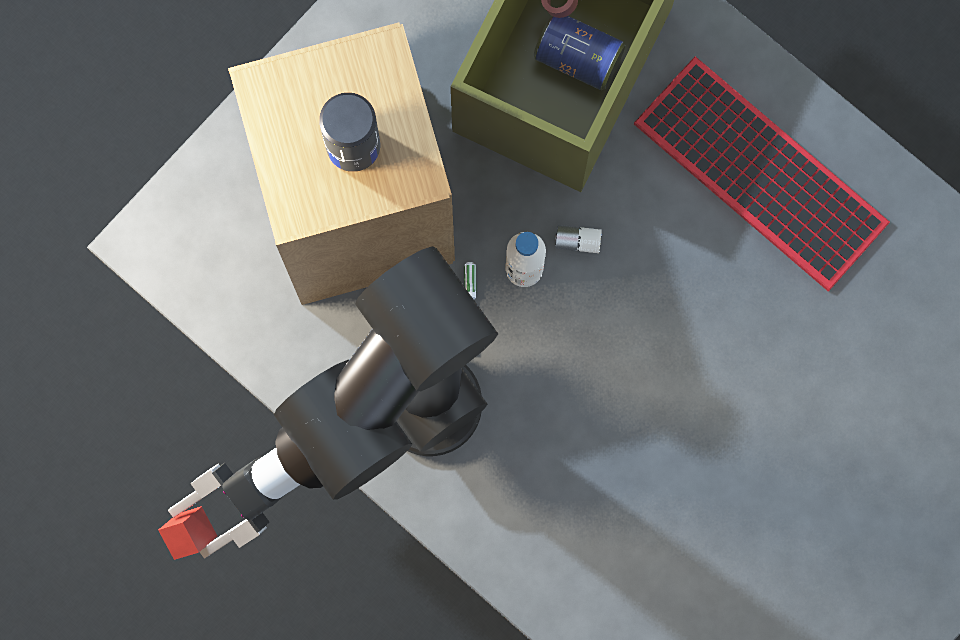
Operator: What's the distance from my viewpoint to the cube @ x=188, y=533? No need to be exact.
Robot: Roughly 256 cm
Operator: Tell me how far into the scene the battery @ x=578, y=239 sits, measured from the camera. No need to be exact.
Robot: Roughly 295 cm
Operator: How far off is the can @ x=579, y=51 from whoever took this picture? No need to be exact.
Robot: Roughly 295 cm
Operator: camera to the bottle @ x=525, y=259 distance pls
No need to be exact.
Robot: Roughly 284 cm
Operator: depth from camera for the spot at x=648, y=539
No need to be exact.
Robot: Roughly 291 cm
